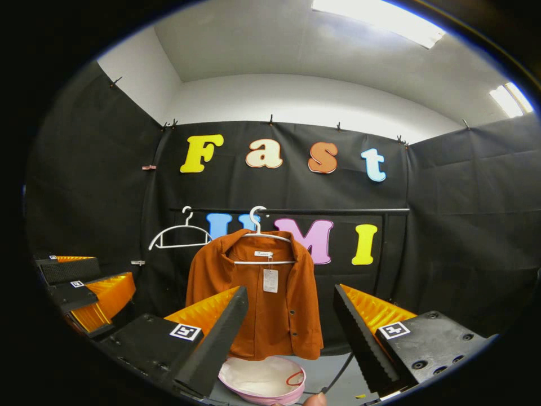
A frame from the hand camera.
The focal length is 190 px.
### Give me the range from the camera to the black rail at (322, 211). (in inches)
about 17.6 inches

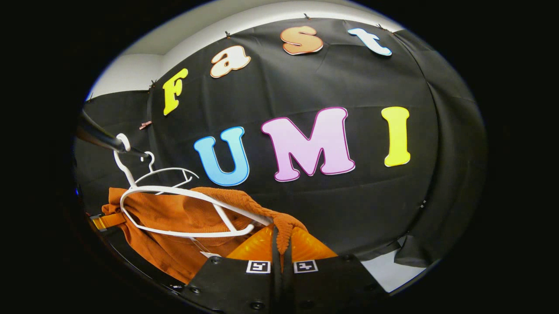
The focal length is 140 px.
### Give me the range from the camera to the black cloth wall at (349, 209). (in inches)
about 23.2 inches

